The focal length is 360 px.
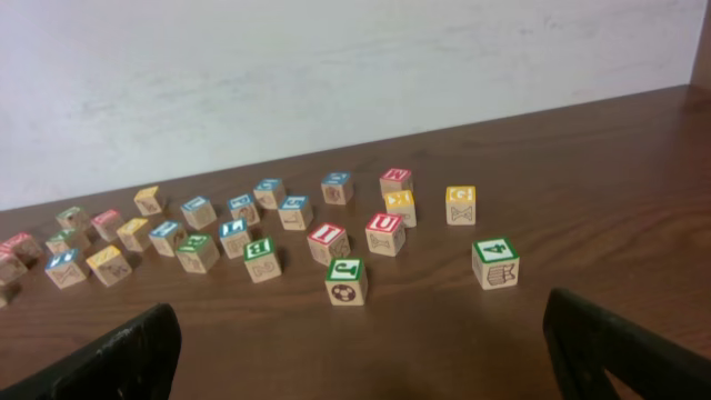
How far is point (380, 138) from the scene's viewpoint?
619 millimetres

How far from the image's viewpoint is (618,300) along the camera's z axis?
27.5 cm

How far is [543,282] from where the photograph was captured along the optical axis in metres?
0.302

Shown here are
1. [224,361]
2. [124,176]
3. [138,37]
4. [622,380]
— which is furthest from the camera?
[124,176]

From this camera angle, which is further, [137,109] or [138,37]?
[137,109]

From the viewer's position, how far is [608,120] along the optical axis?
53.0 centimetres

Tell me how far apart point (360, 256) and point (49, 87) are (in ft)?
1.862

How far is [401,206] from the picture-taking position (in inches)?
15.27

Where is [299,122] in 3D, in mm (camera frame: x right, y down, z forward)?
(-87, -125, 601)

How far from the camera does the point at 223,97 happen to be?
0.575 meters

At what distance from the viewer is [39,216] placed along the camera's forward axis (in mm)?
610

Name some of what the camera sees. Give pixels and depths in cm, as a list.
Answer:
- red block (329, 238): 35.9 cm

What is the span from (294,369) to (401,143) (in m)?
0.403

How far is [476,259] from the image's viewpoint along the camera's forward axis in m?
0.312

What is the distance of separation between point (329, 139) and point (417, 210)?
251mm

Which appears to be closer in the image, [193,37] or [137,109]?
[193,37]

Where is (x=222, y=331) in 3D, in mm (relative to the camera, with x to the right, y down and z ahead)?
(-116, 120, 322)

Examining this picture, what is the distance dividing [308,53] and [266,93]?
3.65 inches
